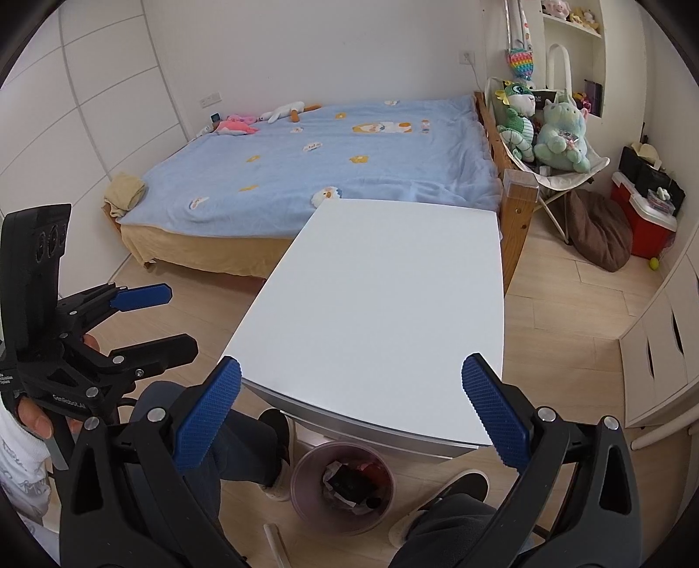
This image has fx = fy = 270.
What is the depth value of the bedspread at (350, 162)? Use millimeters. 837 millimeters
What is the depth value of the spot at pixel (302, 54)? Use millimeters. 1175 millimeters
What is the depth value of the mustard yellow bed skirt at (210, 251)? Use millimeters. 894 millimeters
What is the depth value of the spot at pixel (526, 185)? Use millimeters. 374 millimeters
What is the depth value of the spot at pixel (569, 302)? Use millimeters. 771 millimeters
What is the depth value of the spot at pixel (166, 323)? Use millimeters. 1073 millimeters
